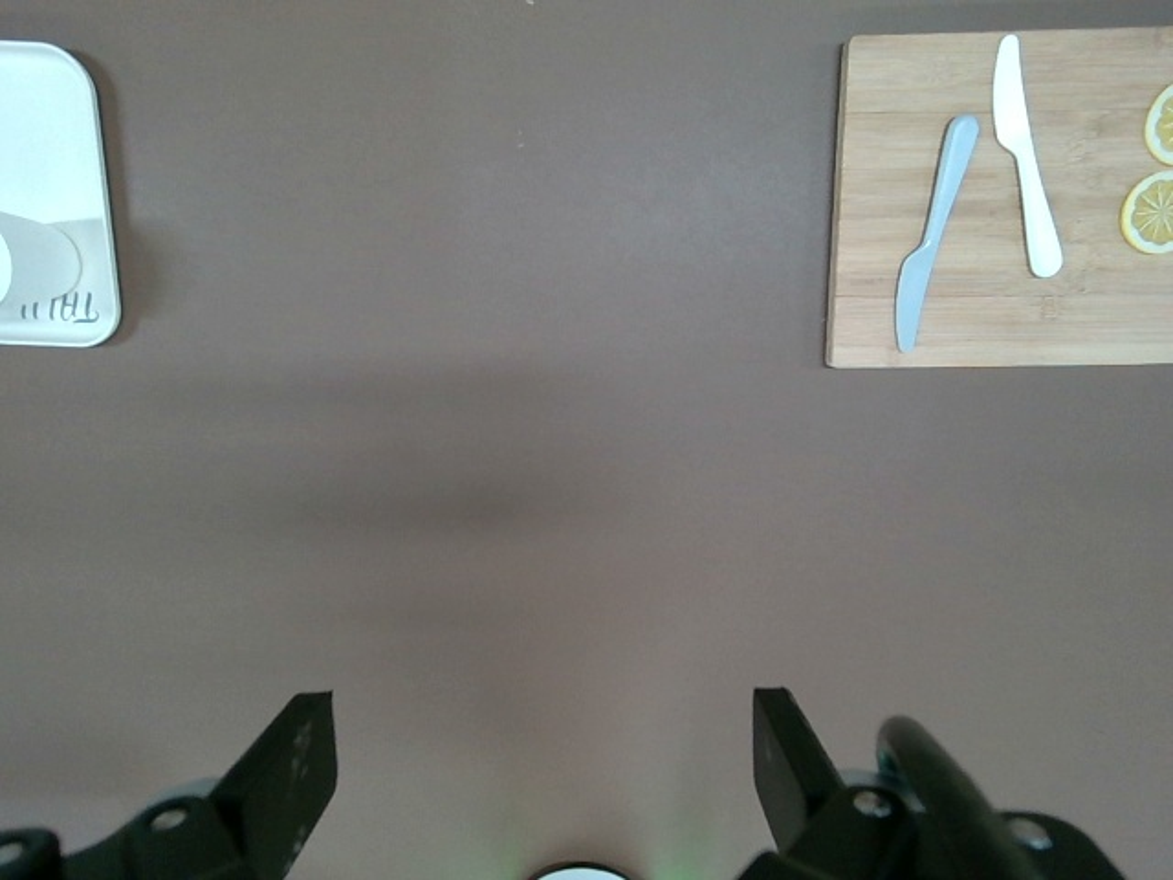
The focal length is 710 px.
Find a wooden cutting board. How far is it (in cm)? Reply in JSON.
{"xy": [1093, 81], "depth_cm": 50.9}
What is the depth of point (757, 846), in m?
0.67
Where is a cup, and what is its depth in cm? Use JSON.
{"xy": [39, 255], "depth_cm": 55.1}
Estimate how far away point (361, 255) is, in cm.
55.2
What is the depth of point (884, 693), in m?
0.63
